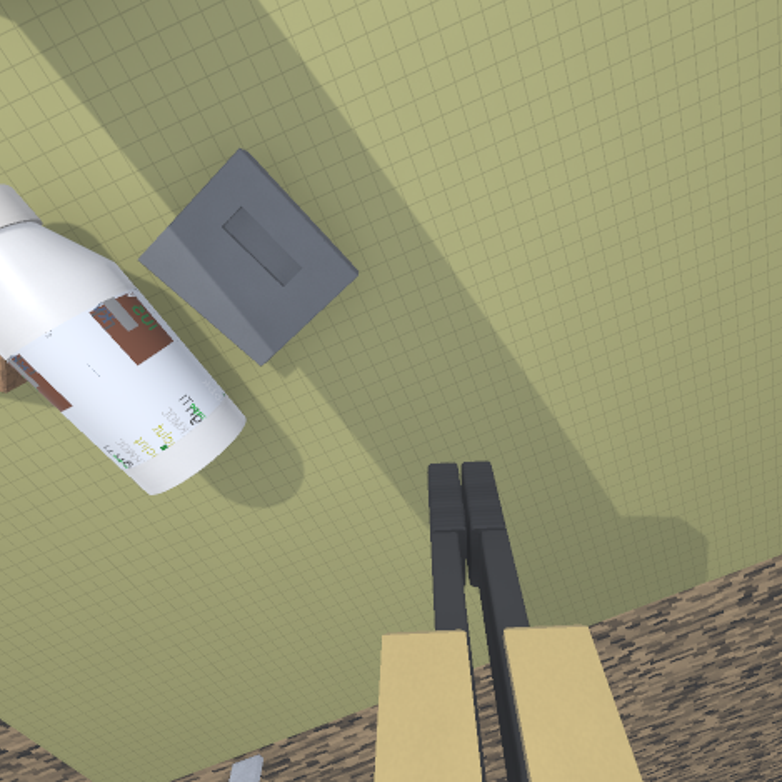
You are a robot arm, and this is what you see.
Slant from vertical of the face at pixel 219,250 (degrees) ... 90
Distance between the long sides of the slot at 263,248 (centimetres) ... 1.2
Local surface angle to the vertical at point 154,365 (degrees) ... 33
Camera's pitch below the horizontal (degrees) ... 65
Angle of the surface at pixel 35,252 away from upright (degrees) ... 32
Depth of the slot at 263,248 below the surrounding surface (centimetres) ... 0.3
